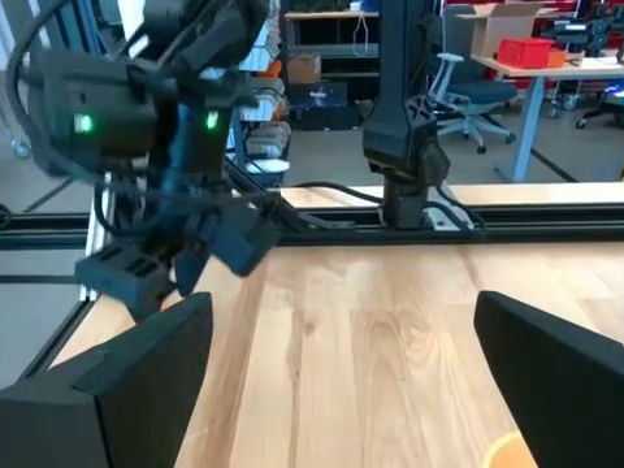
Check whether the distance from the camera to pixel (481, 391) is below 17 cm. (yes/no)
no

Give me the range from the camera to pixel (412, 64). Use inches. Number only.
17.1

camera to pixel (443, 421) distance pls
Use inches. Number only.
12.1

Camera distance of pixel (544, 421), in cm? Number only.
8.1

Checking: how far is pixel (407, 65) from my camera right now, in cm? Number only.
43.2

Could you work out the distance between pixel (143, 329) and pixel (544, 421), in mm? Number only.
79

